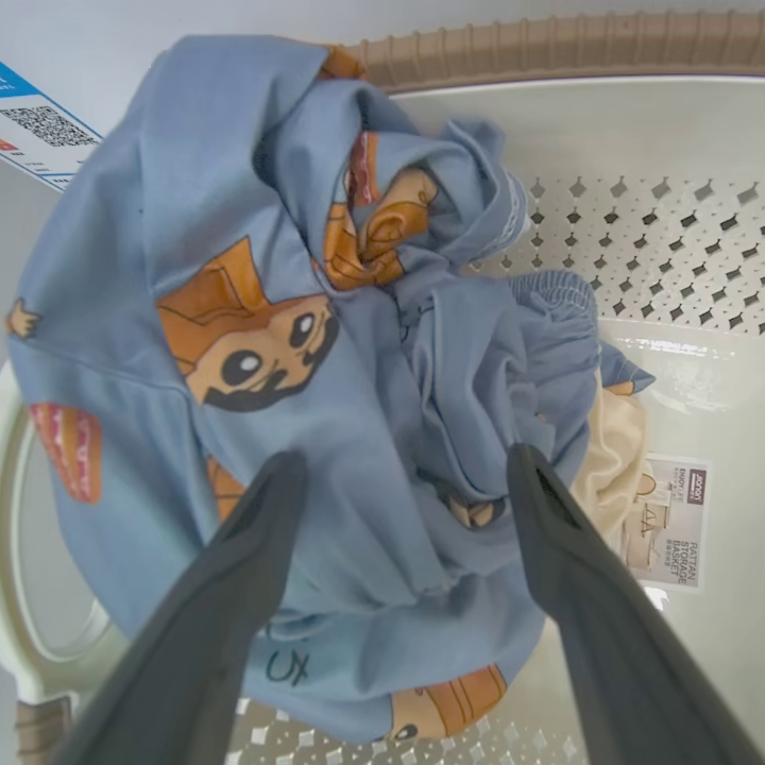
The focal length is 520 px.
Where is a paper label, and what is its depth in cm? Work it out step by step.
Location: (665, 522)
Edges: (658, 584), (674, 456)
Size in pixels = √((674 − 658)² + (584 − 456)²) = 129 px
True size ≈ 5.3 cm
Depth = focal length × true size ÷ size in pixels = 520 × 5.3 ÷ 129 = 21.4 cm
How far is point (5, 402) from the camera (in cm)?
11.0
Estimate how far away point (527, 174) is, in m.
0.153
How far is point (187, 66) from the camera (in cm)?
10.2
